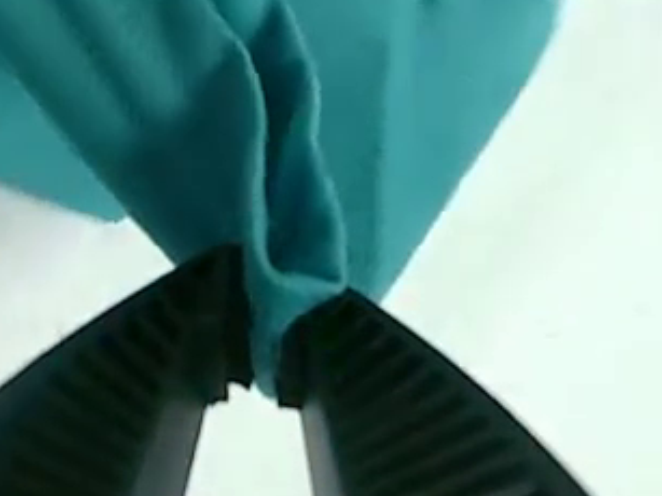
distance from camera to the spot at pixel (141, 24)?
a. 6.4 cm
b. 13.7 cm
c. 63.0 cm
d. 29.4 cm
b
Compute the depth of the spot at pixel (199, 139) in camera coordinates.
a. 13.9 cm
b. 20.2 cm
a
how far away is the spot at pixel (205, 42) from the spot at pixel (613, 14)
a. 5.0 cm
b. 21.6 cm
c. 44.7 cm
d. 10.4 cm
d
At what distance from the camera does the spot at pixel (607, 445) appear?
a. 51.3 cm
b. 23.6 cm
b
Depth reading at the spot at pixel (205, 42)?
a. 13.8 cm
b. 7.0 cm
a
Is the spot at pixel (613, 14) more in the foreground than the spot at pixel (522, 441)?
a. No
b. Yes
a
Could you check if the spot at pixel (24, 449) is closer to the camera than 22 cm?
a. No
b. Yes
b
